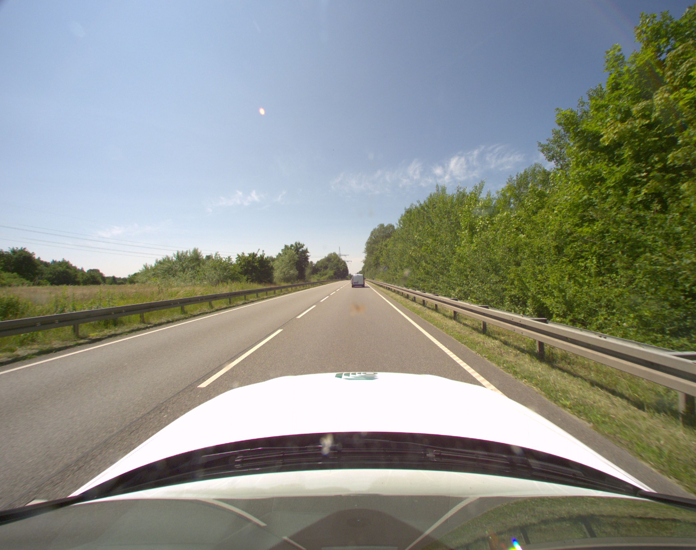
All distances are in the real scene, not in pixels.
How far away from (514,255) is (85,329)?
520 inches

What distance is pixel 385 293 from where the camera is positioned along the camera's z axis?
21.7 m

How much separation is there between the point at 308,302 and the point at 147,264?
39164 millimetres

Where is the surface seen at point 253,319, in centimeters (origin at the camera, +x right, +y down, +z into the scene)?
(-361, 166, 948)

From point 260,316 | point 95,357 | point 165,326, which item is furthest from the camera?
point 260,316

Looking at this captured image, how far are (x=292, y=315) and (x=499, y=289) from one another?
302 inches

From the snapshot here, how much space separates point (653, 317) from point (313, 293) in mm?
20761

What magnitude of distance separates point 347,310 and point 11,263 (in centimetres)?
10518

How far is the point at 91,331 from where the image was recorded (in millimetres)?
7086

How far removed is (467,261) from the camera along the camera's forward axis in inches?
452

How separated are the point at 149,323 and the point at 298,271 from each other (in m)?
39.2

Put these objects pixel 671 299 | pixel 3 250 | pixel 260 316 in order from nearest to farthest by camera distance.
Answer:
pixel 671 299 < pixel 260 316 < pixel 3 250

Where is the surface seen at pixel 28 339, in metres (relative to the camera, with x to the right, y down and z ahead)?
(-8.88, 1.78, 7.13)

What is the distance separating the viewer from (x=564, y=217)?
8911 mm

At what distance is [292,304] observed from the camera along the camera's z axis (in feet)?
46.6

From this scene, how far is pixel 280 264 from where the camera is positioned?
137 feet

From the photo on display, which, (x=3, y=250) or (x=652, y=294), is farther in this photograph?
(x=3, y=250)

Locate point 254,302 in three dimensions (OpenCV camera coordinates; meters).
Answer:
(-5.90, 1.73, 15.69)

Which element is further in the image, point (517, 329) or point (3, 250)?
point (3, 250)

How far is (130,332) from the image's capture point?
7.34m

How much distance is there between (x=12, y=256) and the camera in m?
65.6

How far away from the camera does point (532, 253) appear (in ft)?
29.0

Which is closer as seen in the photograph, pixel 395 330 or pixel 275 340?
pixel 275 340
